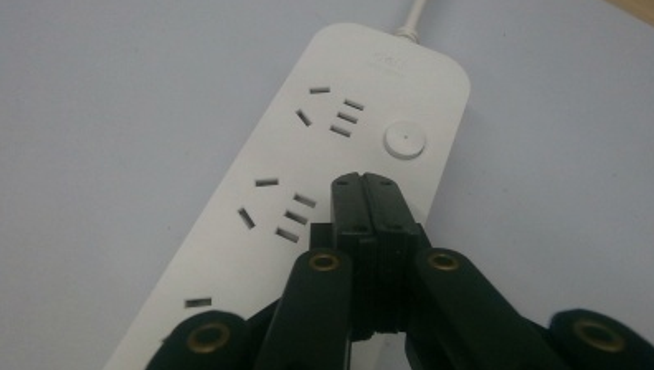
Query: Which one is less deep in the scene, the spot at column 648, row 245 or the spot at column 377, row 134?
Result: The spot at column 377, row 134
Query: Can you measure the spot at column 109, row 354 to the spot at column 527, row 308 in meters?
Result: 0.153 m
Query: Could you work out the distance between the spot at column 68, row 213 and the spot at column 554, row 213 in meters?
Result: 0.201 m
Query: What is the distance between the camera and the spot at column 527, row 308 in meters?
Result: 0.137 m
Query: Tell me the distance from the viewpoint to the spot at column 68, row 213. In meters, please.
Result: 0.142 m
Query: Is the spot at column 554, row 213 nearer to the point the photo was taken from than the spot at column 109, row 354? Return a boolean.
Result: False
